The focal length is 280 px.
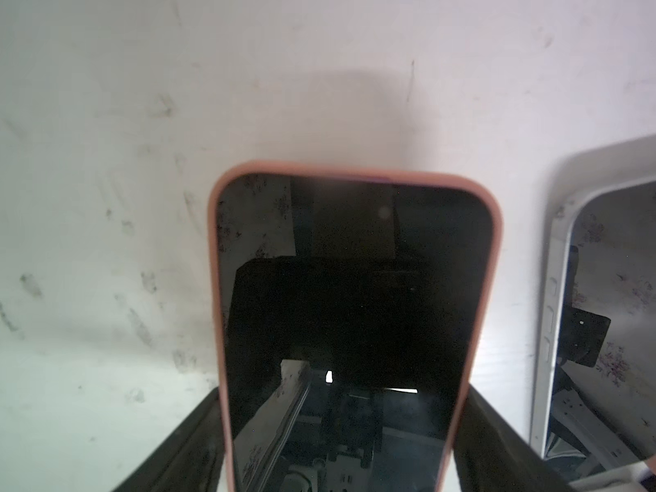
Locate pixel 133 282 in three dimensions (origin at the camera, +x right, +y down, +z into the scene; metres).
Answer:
(-0.063, 0.011, 0.094)

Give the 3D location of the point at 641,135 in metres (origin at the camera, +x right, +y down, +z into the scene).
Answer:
(0.104, -0.034, 0.085)

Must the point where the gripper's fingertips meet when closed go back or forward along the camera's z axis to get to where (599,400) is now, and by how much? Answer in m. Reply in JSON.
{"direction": "forward", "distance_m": 0.023}

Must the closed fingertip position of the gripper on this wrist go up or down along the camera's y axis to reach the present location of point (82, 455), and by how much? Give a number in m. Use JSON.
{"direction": "down", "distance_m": 0.028}

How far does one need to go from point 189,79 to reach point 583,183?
128 mm

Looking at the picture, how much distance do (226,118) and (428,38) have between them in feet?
0.195

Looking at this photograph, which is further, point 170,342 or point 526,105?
point 170,342

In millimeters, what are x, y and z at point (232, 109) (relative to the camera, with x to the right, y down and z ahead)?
(-26, -36, 78)

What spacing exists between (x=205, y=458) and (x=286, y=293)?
50mm

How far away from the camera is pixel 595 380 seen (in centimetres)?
11.4

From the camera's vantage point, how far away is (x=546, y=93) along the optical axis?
7.9cm

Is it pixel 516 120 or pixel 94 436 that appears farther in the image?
pixel 94 436

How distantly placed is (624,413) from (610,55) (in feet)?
0.481

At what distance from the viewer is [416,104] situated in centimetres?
7.9

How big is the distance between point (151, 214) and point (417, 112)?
85 mm

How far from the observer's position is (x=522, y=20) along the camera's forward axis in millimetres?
73

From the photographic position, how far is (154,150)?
0.266 ft

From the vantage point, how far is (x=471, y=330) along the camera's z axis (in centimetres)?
7.2

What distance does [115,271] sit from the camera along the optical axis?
0.092m

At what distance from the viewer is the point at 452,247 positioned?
0.220 feet

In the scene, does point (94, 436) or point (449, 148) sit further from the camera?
point (94, 436)

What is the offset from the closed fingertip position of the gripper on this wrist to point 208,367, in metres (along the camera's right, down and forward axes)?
(-0.050, -0.007, 0.011)

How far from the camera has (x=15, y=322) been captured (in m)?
0.095

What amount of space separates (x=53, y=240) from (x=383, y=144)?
0.103m

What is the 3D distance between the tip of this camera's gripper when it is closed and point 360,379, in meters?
0.020
